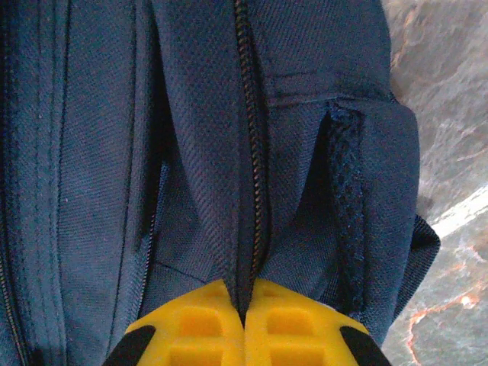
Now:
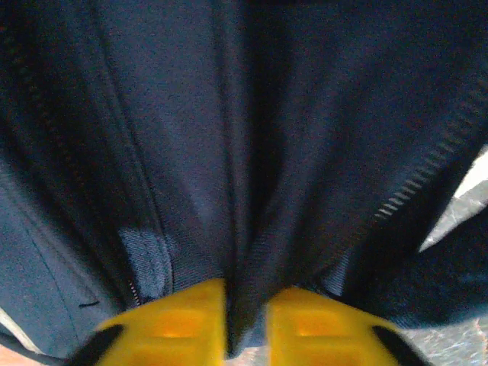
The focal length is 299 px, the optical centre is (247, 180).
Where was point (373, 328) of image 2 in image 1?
on the gripper
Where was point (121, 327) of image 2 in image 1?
on the gripper
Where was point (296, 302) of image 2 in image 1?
on the gripper
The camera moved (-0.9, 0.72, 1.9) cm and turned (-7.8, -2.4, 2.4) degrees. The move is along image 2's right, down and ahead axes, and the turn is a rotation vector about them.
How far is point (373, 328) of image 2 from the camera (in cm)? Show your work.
In image 1: it moves with the camera, so can't triangulate
Depth by eye ~ 6.3 cm
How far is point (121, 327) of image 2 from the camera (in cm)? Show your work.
In image 1: it moves with the camera, so can't triangulate
Depth by eye ~ 6.3 cm
